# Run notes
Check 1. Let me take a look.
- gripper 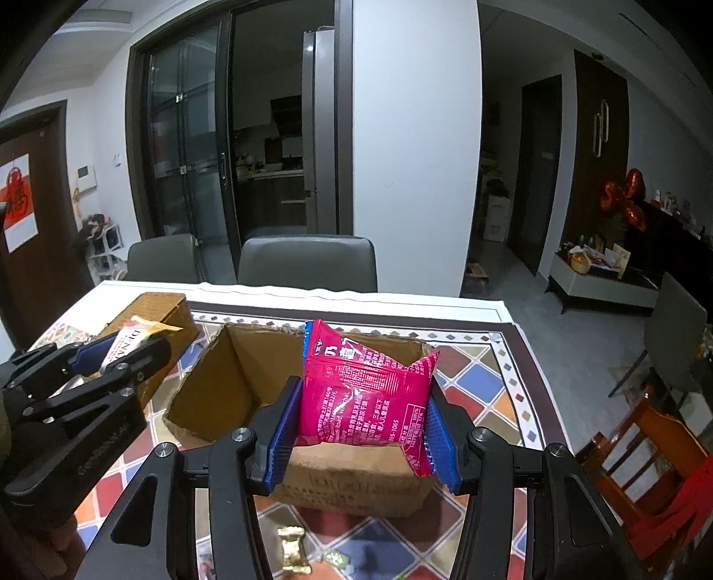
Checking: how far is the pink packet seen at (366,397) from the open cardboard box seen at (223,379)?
About 10.2 inches
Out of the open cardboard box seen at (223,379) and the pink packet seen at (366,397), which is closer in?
The pink packet
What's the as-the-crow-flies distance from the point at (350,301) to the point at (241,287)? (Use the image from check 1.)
About 12.1 inches
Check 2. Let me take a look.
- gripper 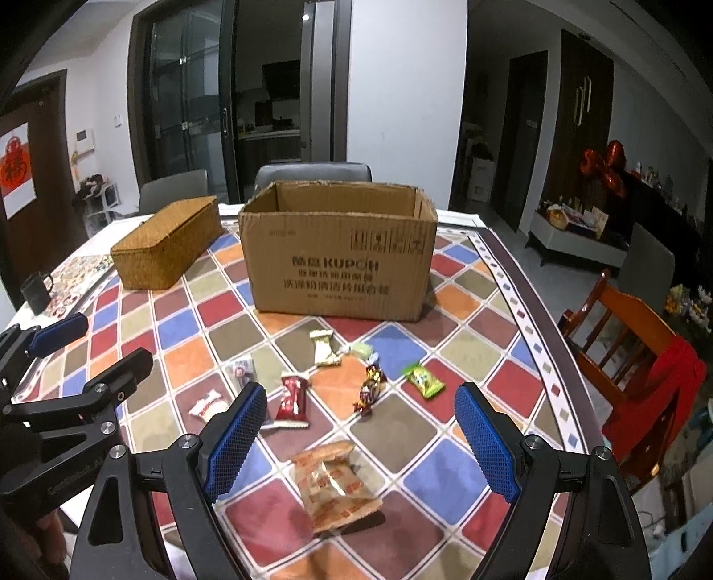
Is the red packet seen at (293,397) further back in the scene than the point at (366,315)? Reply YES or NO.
NO
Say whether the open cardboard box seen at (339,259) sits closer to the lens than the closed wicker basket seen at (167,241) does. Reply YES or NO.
YES
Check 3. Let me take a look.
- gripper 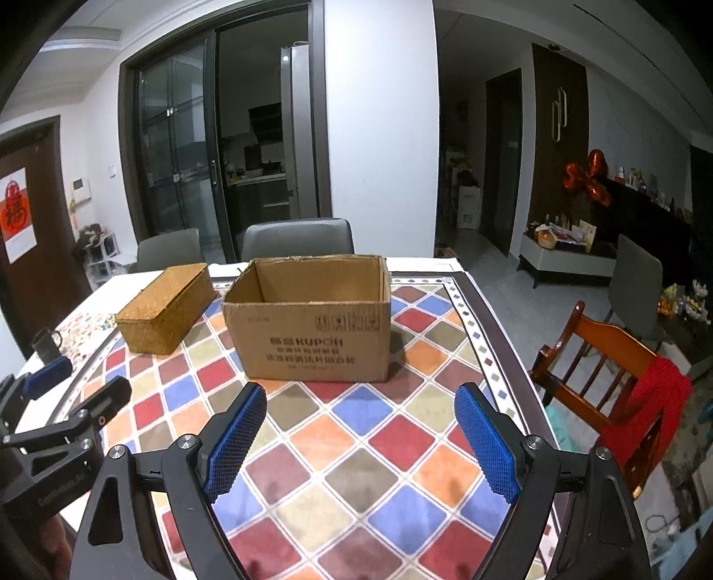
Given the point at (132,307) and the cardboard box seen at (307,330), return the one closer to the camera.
The cardboard box seen at (307,330)
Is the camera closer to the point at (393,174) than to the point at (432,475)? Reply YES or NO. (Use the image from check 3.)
NO
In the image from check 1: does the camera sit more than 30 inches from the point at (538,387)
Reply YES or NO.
NO
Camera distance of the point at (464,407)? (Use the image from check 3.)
About 4.1 inches
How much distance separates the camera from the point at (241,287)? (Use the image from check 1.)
About 27.0 inches
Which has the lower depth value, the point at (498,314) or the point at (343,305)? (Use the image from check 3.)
The point at (343,305)
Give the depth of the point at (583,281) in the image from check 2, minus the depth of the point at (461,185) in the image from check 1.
30.1 inches
